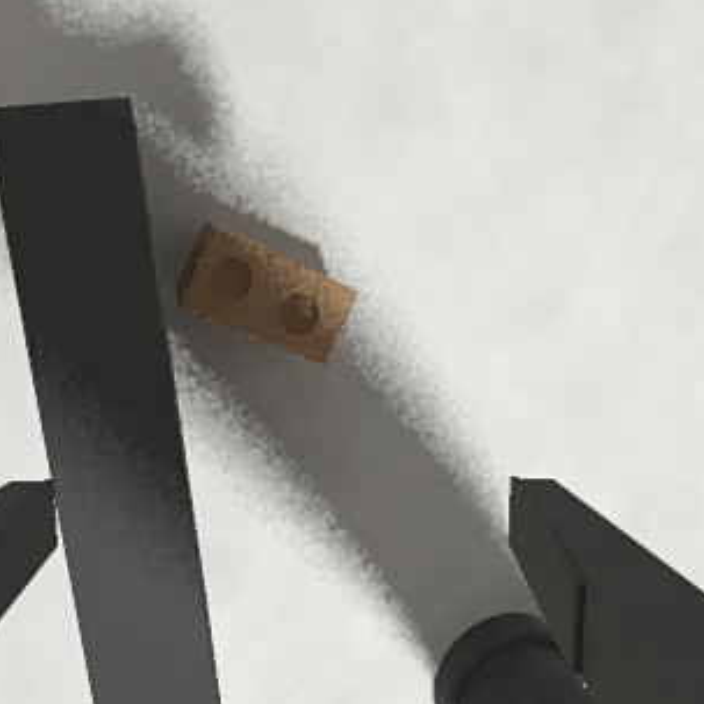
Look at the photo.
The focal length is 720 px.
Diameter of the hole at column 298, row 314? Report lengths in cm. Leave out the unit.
2

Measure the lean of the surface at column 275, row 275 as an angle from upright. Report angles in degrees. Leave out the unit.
90

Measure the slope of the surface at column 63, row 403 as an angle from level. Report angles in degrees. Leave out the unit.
0

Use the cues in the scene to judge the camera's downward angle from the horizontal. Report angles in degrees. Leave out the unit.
70

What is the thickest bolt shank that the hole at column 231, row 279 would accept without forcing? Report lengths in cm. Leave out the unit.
2

